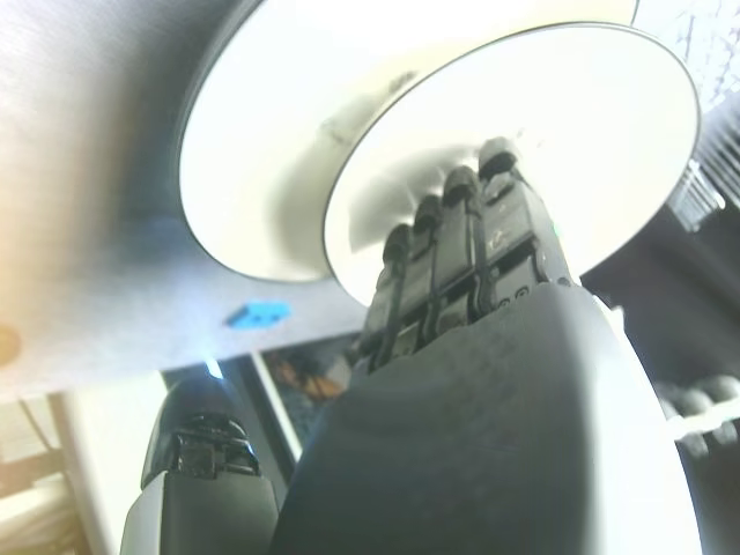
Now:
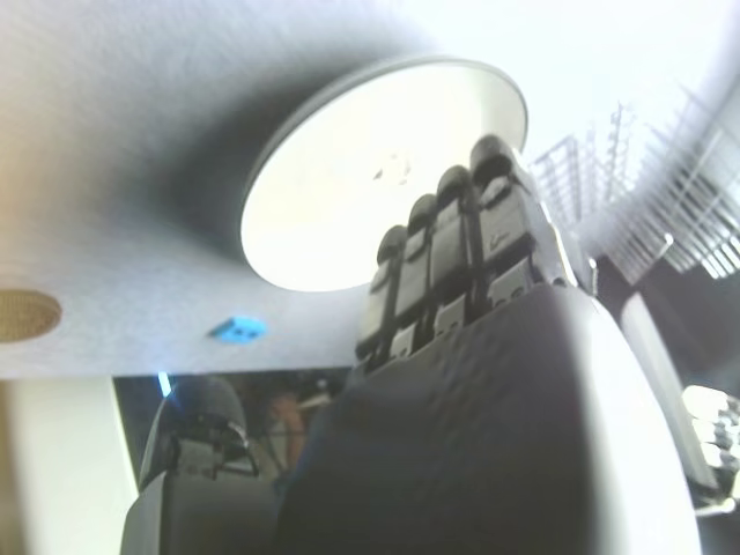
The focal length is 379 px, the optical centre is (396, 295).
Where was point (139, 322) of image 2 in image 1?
[132, 327]
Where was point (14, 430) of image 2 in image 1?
[70, 411]
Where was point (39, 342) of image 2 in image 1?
[21, 366]
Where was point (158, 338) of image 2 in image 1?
[165, 337]
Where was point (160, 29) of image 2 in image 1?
out of view
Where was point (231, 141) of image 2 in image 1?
[154, 84]
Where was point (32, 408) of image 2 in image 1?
[83, 389]
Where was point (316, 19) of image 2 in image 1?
out of view
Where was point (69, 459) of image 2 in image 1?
[125, 436]
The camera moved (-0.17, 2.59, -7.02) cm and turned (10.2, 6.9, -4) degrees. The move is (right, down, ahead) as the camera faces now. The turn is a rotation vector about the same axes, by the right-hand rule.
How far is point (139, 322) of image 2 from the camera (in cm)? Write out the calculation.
In image 1: (132, 327)
Lens distortion: small
Corrected for the turn = (132, 327) rotated by (-10.2, -6.9, 4) degrees = (44, 381)
Shift in x = 44 - 139 = -95 px
Pixels from centre = 44 - 396 = -352 px
Depth = (focal length · move right - pixels from centre · move ahead) / shift = (379 · (-0.17) - (-352) · (-7.02)) / (-95) = (-64.43 - 2471.04) / (-95) = -2535.47 / (-95) = 26.7 cm
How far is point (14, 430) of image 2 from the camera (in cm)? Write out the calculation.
In image 1: (70, 411)
Lens distortion: too large to triangulate
Depth by eye ≈ 46.5 cm
